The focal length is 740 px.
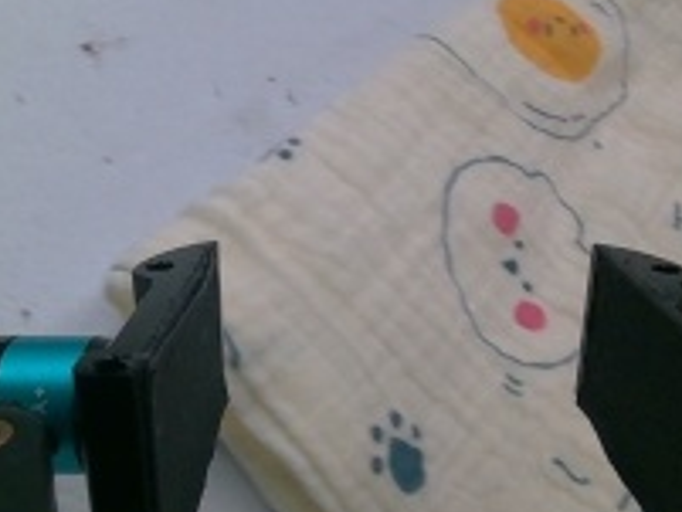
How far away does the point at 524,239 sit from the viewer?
18.4cm

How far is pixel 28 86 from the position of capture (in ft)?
0.65

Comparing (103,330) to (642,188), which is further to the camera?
(642,188)

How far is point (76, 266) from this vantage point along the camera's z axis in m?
0.17

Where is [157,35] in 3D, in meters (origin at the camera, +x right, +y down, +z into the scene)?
(-0.054, -0.065, 0.218)

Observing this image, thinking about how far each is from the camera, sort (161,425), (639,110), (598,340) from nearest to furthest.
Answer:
1. (161,425)
2. (598,340)
3. (639,110)

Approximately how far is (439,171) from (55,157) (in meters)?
0.10

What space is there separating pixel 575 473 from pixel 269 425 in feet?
0.22

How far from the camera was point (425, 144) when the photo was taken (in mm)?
184

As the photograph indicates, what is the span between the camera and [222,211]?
15.7cm

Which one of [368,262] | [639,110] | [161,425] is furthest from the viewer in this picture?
[639,110]

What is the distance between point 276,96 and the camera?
8.32 inches

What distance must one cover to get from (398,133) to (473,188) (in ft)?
0.07

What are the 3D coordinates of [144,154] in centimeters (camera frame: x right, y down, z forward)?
(-5.1, -2.6, 19.0)

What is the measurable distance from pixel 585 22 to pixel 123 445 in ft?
0.68

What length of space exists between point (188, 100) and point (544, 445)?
0.422ft

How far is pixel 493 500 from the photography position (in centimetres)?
14.6

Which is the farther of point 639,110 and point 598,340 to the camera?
point 639,110

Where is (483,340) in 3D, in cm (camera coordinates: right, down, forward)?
(3.2, 1.9, 16.4)

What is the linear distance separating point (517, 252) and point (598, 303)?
8.0 cm

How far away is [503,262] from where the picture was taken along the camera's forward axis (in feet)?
0.58

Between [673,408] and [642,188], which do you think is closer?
[673,408]

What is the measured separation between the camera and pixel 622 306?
9.4 cm
